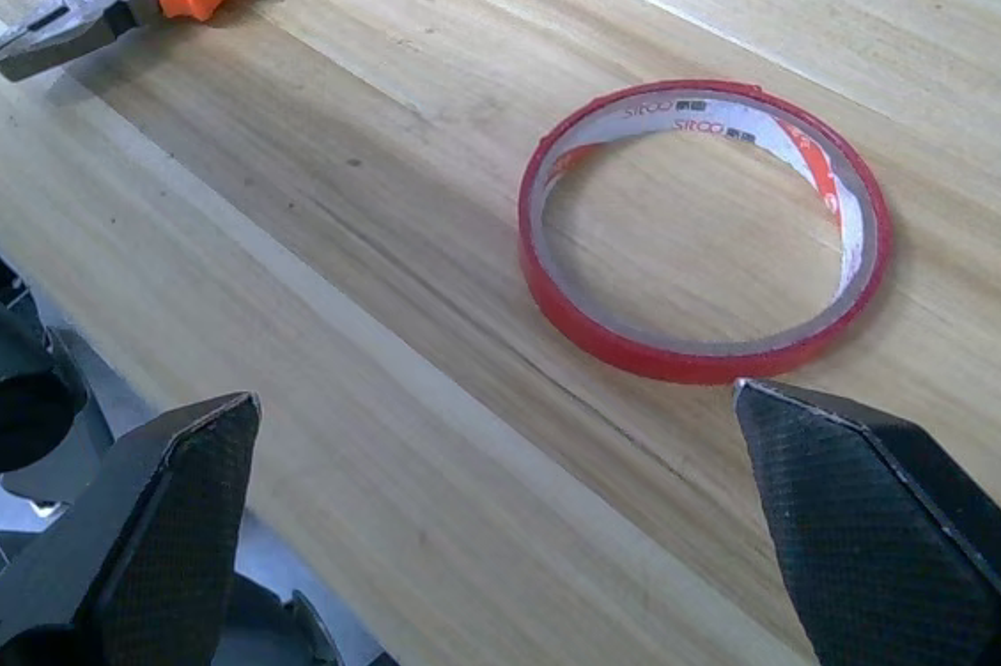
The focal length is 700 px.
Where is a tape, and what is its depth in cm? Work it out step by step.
Location: (704, 227)
Opposite edges: (521, 232), (890, 232)
Apparent span = 890 - 521 = 369 px
Physical span ≈ 9.0 cm
Depth = focal length * physical span / apparent span = 700 * 9.0 / 369 = 17.1 cm
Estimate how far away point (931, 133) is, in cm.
18.5
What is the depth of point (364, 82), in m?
0.218
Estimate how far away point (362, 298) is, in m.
0.184
